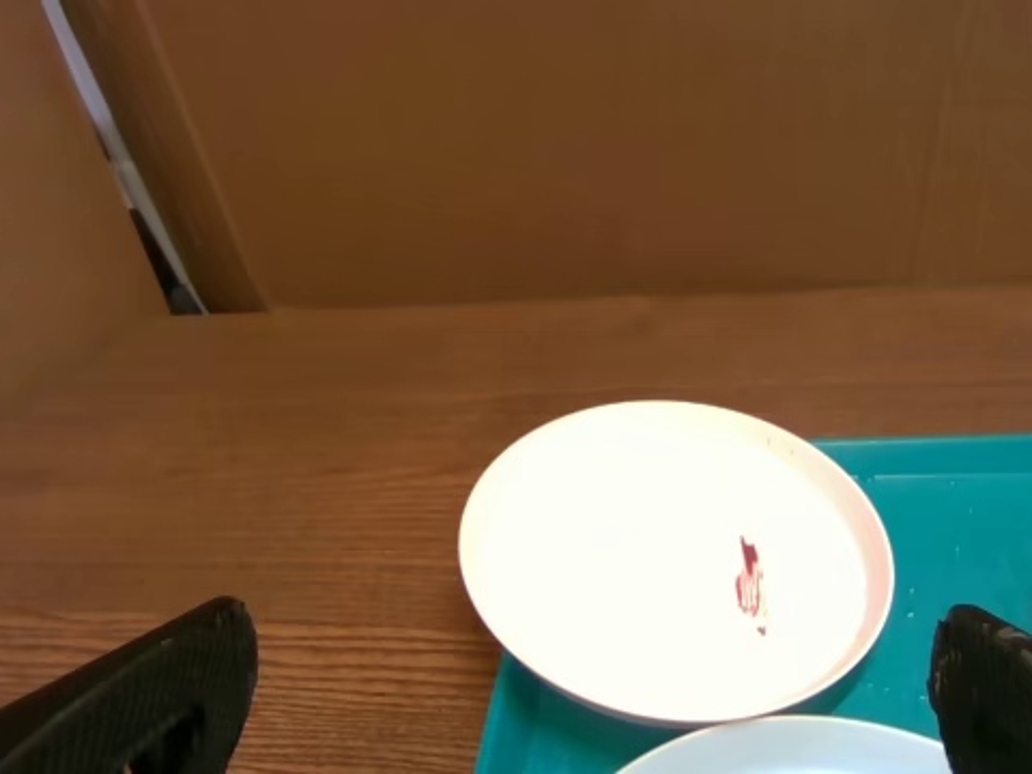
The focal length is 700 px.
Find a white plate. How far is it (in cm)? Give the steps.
Pixel: (671, 553)
Edge pixels: (460, 526), (890, 598)
Size in the image = √((890 - 460)² + (598 - 526)²) = 436 px
Real size ≈ 18.0 cm
Distance = focal length × real size / size in the image = 700 × 18.0 / 436 = 28.9 cm
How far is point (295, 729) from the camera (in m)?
0.277
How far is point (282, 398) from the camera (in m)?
0.516
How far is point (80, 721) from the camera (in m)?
0.064
